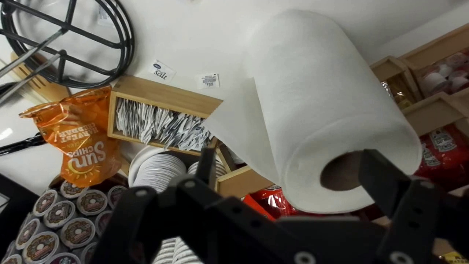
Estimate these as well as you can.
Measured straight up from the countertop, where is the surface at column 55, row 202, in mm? 89
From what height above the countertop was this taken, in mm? 424
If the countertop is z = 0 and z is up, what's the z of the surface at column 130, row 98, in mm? 58
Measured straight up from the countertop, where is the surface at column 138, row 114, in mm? 61
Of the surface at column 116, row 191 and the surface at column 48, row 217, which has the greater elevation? surface at column 48, row 217
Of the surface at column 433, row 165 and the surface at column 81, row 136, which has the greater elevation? surface at column 433, row 165
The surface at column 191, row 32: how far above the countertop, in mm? 0
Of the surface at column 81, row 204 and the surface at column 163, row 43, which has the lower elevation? surface at column 163, row 43
